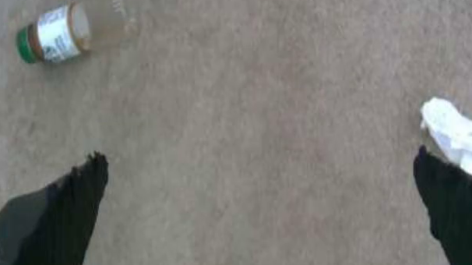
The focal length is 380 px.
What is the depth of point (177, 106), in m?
0.507
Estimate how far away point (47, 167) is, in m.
0.531
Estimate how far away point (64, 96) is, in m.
0.548
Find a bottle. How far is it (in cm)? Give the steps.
Pixel: (100, 22)
Edges: (17, 49), (132, 9)
Apparent size = √((132 - 17)² + (49 - 9)²) = 122 px
Physical size ≈ 16.7 cm
Distance = focal length · physical size / apparent size = 380 · 16.7 / 122 = 52.0 cm
